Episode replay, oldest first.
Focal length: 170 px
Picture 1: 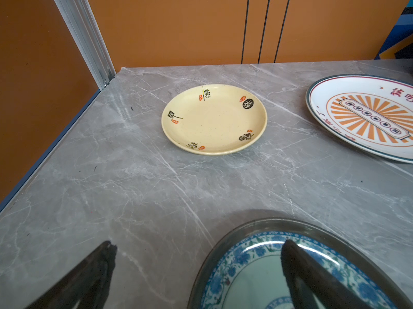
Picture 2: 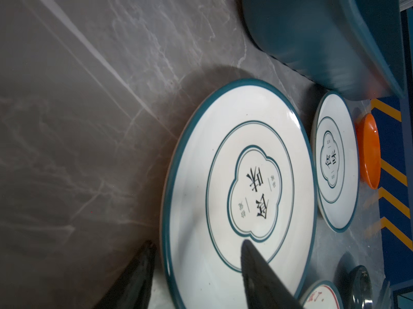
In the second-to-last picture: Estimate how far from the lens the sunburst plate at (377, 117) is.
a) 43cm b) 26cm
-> b) 26cm
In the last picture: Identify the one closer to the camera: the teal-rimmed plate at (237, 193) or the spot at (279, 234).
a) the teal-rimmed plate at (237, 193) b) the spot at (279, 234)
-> a) the teal-rimmed plate at (237, 193)
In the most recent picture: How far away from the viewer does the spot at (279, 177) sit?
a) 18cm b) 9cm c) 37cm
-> a) 18cm
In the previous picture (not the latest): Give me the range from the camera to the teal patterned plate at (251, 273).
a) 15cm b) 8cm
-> a) 15cm
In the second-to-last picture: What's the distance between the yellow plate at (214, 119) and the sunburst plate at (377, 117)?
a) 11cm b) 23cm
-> b) 23cm
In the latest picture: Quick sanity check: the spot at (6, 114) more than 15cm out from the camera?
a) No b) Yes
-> a) No
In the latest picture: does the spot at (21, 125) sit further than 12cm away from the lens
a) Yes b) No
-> b) No
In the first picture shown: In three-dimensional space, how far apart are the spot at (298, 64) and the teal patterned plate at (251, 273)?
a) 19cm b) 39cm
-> b) 39cm
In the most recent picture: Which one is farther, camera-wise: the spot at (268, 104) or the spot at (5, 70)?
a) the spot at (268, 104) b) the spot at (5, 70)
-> a) the spot at (268, 104)
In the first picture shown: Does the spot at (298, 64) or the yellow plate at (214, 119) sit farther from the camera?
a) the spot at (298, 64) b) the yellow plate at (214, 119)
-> a) the spot at (298, 64)
